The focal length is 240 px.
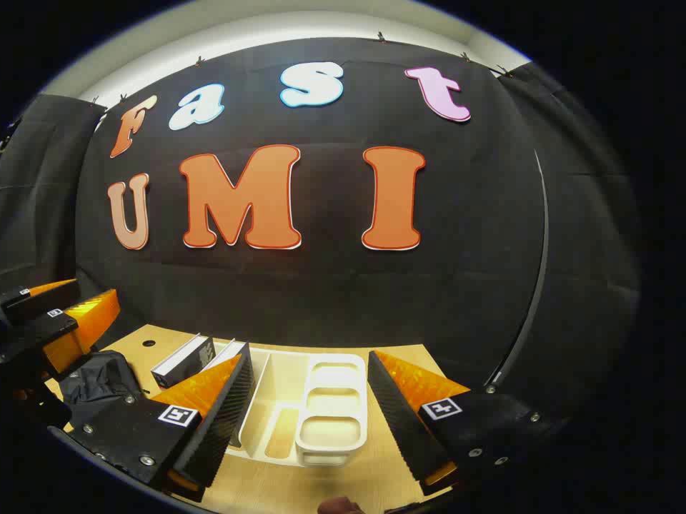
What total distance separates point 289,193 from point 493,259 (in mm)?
590

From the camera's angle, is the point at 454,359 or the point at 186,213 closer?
the point at 186,213

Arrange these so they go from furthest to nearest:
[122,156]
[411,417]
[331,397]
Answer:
[122,156], [331,397], [411,417]

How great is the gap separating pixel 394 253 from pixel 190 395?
20.86 inches

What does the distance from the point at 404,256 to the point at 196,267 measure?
1.893 feet

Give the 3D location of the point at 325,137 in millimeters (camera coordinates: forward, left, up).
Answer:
(472, 28, 320)

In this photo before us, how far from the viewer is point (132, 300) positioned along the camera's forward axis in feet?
1.994

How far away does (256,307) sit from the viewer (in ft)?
1.994

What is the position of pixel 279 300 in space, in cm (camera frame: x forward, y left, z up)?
(59.9, 17.1, -13.5)

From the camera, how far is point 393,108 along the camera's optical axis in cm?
45.4

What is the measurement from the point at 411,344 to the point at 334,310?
0.948ft

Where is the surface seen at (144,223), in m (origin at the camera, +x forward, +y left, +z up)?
(0.523, 0.627, 0.133)

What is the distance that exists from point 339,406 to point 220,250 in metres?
0.510

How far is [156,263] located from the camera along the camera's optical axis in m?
0.566

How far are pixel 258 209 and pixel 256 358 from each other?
0.382 m

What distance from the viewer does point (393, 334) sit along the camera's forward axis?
0.642 m

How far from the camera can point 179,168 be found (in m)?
0.474

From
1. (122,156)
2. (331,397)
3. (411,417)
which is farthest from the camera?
(122,156)

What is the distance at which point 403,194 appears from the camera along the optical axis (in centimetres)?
50.7

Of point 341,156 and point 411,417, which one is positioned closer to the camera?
point 411,417

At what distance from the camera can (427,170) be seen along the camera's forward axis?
495 mm

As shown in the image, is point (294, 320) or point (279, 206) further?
point (294, 320)

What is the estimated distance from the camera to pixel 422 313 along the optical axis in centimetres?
61.7
